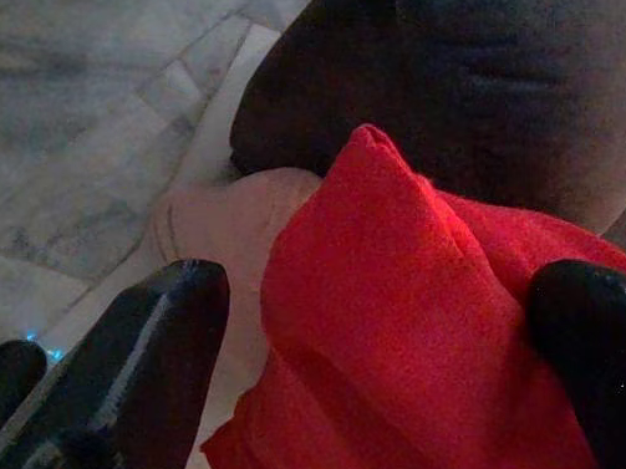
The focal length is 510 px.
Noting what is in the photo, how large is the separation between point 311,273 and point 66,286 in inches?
24.98

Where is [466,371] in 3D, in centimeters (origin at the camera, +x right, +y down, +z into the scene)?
(2.6, 2.4, 8.5)

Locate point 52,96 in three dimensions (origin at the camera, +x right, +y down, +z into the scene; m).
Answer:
(-0.326, -0.174, 0.659)

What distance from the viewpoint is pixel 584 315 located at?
80mm

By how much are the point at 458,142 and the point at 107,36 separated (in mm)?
586

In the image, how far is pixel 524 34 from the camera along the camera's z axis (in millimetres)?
229

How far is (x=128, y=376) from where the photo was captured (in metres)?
0.063

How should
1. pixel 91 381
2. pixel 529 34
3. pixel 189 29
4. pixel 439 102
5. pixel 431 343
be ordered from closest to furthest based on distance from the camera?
1. pixel 91 381
2. pixel 431 343
3. pixel 529 34
4. pixel 439 102
5. pixel 189 29

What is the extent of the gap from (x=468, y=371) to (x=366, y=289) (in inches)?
0.89

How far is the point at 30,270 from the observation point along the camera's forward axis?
2.080 ft

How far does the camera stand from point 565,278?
86 mm

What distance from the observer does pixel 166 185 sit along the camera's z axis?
27.95 inches

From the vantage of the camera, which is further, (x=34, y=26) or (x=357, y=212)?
(x=34, y=26)

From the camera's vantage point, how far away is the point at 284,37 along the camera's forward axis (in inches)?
17.15

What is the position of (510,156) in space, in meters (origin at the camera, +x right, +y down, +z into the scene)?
(0.106, -0.042, 0.263)

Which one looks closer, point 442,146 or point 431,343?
point 431,343

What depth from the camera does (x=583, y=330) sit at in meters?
0.079

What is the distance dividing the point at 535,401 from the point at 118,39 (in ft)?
2.437

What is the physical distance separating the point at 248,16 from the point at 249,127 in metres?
0.326

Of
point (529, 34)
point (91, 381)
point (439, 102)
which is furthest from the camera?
point (439, 102)

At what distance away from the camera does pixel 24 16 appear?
0.651m

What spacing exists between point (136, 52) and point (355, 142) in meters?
0.693

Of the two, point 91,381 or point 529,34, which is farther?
point 529,34
